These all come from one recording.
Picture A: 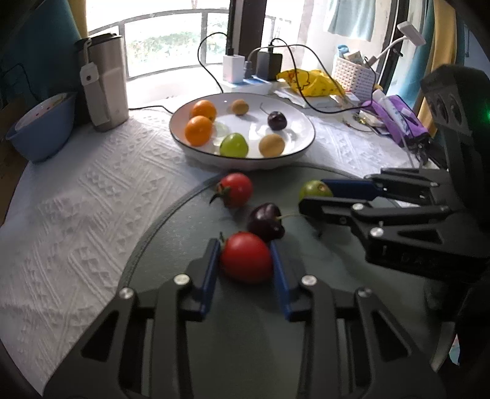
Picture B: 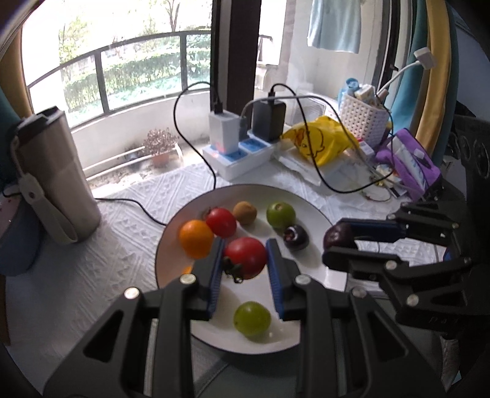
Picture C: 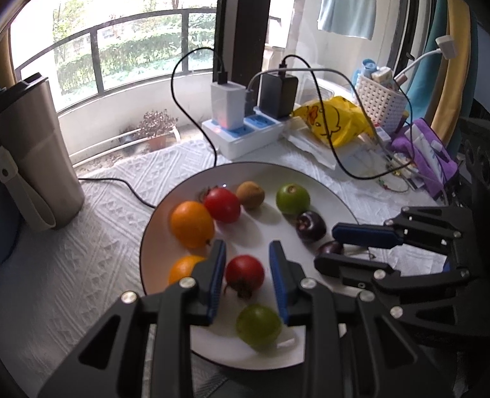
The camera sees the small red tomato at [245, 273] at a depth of 11.3cm.
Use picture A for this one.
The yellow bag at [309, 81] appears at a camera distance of 29.3cm.
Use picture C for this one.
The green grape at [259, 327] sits 9.5cm from the camera.
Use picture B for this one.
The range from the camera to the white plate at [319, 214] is 19.4cm.
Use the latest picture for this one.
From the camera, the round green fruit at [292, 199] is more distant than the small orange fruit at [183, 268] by 5.3cm.
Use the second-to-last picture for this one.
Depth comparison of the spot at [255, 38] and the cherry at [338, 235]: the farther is the spot at [255, 38].
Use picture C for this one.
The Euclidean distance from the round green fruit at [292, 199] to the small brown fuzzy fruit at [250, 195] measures 3.7cm.
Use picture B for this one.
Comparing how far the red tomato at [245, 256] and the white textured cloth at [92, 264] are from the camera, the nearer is the red tomato.
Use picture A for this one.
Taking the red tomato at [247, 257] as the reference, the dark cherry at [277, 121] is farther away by 12.4cm.
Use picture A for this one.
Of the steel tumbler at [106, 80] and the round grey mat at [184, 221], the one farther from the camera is the steel tumbler.
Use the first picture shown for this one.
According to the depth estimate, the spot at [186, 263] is 12.3cm from the camera.
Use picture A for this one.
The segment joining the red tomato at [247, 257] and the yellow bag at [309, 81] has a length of 34.2cm.
